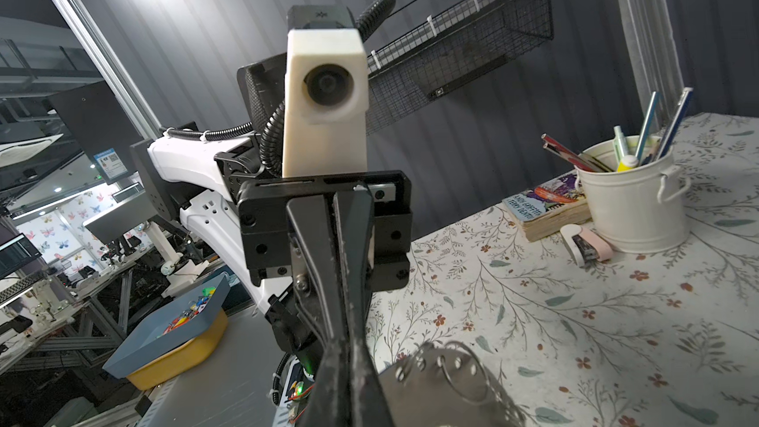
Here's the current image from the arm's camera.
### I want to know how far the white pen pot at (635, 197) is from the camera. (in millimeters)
Estimated at 355 millimeters.

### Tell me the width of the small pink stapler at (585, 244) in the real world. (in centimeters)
Around 4.4 centimeters, I'd say.

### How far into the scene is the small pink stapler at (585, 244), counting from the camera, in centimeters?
About 40.6 centimeters.

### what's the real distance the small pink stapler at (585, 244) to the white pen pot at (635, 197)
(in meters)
I'd say 0.084 meters.

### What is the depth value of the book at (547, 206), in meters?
Looks like 0.504 meters.

